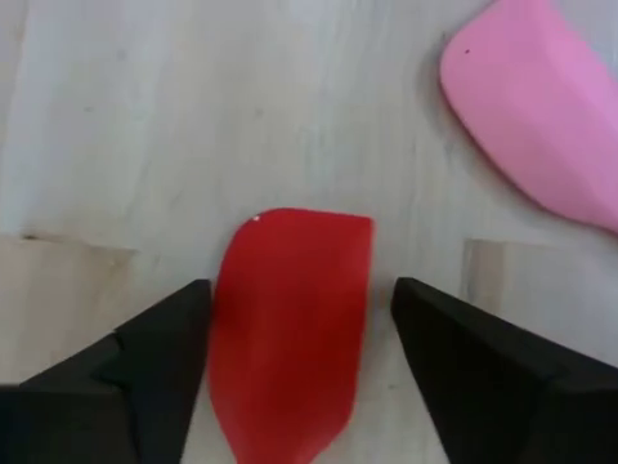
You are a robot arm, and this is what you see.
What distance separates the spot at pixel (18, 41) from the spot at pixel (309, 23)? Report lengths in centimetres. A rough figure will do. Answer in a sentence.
A straight line from the spot at pixel (18, 41) to the spot at pixel (309, 23) would be 7 centimetres long.

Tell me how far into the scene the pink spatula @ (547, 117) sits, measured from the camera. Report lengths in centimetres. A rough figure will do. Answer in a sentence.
The pink spatula @ (547, 117) has a depth from the camera of 10 centimetres.

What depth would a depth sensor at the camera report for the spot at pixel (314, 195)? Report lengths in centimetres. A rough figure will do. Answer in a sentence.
The camera sees the spot at pixel (314, 195) at a depth of 10 centimetres.

